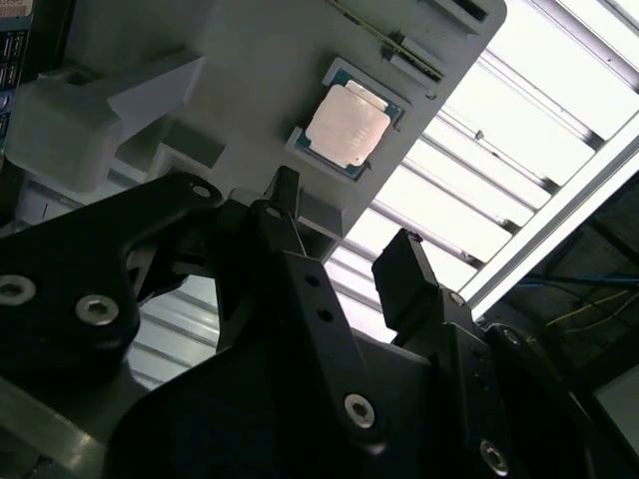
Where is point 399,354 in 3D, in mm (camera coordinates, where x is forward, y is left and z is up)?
(89, -18, -26)

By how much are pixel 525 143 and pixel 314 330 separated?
259mm

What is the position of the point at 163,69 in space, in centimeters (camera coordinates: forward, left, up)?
(19.0, 7.5, 8.2)

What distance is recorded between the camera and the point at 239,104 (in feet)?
0.828

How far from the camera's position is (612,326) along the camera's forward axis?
56.12 inches

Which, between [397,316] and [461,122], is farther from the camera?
[461,122]

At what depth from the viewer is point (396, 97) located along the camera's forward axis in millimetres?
239

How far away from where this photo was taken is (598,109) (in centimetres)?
25.9

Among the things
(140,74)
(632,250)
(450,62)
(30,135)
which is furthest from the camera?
(632,250)

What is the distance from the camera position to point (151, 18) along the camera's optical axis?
228 millimetres

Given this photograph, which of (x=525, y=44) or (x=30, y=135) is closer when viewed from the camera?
(x=30, y=135)

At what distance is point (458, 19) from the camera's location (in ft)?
0.684

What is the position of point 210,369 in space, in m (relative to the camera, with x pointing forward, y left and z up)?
(0.067, 0.018, -0.023)

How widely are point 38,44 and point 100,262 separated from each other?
230mm

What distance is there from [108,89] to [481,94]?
0.218 m

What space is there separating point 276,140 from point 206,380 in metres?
0.218

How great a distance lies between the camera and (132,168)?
28.1 centimetres

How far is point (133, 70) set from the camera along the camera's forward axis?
0.562 feet

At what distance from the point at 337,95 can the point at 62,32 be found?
0.541 feet

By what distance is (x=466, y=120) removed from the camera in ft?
0.864

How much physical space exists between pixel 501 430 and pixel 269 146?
22.7 centimetres

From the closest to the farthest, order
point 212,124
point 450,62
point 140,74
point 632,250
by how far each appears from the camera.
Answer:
point 140,74
point 450,62
point 212,124
point 632,250

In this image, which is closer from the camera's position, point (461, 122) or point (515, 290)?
point (461, 122)
